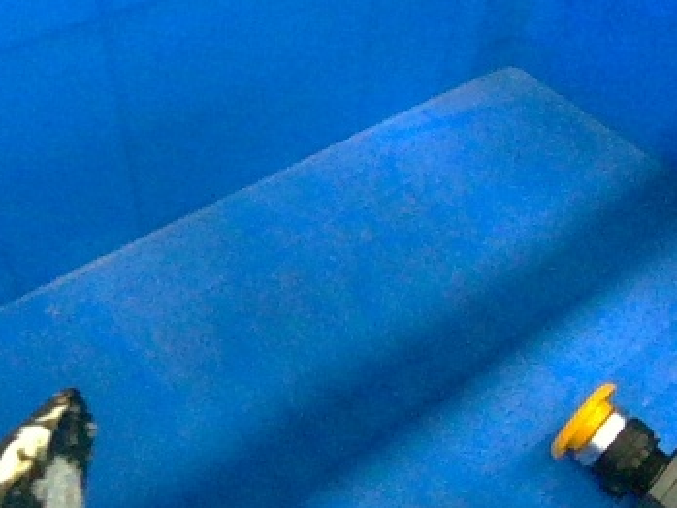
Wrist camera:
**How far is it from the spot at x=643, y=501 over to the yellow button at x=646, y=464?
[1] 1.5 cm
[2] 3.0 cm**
1

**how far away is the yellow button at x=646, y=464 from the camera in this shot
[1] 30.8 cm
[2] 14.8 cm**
1

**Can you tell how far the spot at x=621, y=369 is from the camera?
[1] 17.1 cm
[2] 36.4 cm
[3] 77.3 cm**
2

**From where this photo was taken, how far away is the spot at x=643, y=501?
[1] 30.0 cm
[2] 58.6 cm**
1

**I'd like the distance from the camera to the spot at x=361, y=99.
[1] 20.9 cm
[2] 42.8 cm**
2

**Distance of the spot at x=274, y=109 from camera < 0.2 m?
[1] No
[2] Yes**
1

